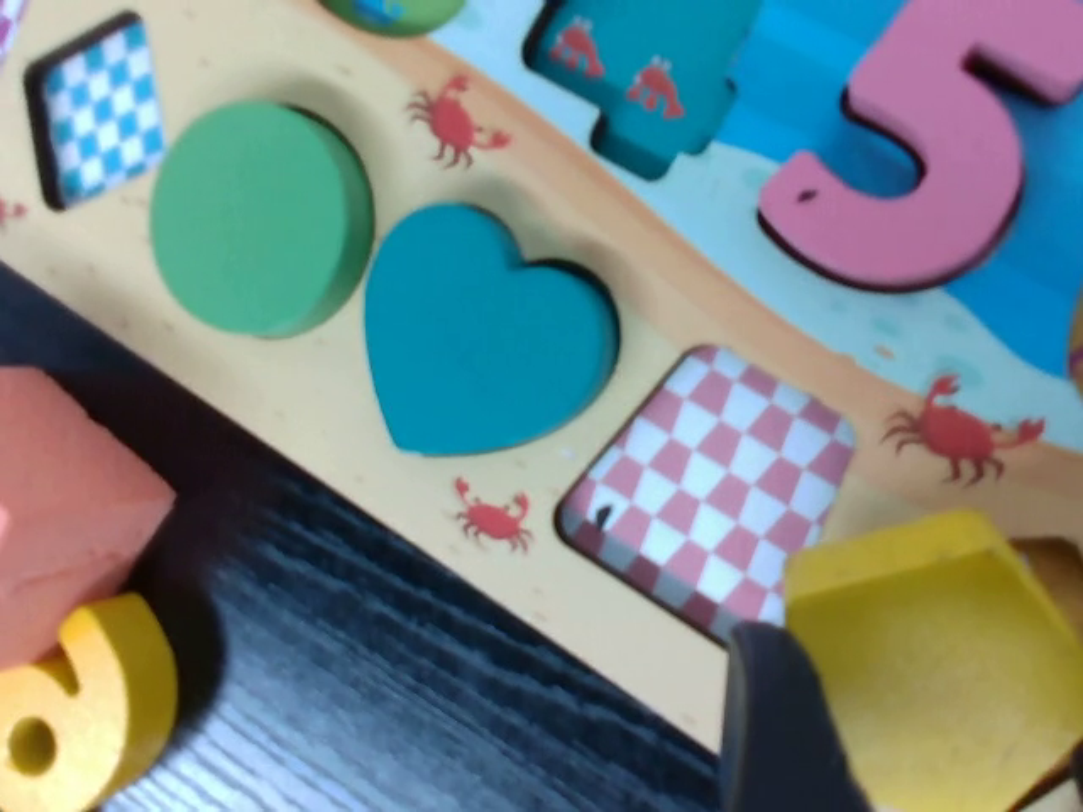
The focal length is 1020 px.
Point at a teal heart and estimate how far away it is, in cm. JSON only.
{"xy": [491, 345], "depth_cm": 10.1}
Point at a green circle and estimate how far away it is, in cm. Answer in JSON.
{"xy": [261, 207], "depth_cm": 10.4}
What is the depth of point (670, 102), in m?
0.098
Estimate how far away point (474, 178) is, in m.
0.102
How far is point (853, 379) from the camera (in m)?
0.095
